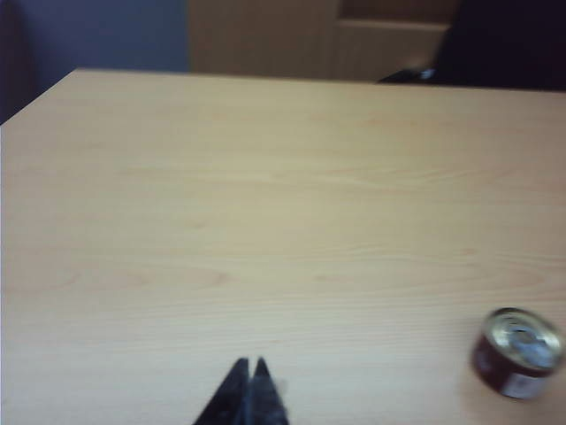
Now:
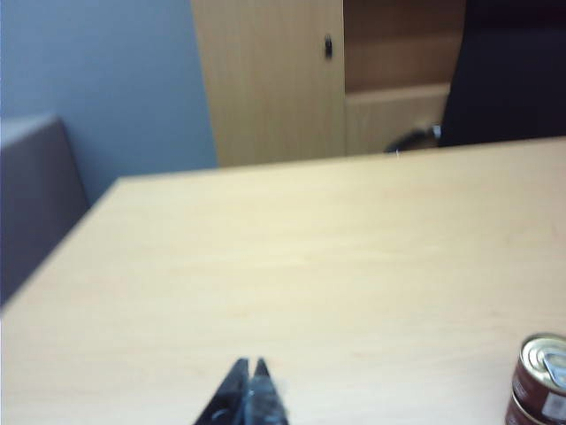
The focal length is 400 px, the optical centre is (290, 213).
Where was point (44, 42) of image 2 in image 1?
out of view
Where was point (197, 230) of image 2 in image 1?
[158, 132]
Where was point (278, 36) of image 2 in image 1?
out of view
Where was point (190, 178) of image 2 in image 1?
[156, 77]
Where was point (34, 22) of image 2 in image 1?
out of view
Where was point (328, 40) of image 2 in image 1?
out of view
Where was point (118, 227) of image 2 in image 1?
[66, 118]
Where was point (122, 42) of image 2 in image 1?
out of view
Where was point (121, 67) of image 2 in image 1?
out of view
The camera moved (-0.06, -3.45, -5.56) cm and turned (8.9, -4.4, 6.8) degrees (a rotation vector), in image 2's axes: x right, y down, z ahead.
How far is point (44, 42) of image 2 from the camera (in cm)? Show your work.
Same point in image 1: out of view, so can't triangulate
Estimated depth ≈ 165.5 cm
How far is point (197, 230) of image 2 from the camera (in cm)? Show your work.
Same point in image 1: (158, 132)
Lens distortion: small
Without the rotation = (158, 132) rotated by (-8.9, 4.4, -6.8) degrees = (188, 210)
Shift in y = 210 - 230 = -20 px
Pixels from centre = 210 - 213 = -3 px
Depth = (focal length × move down - pixels from centre × move ahead) / shift = (400 × (-3.45) - (-3) × (-5.56)) / (-20) = (-1380 - 16.68) / (-20) = -1396.68 / (-20) = 69.8 cm
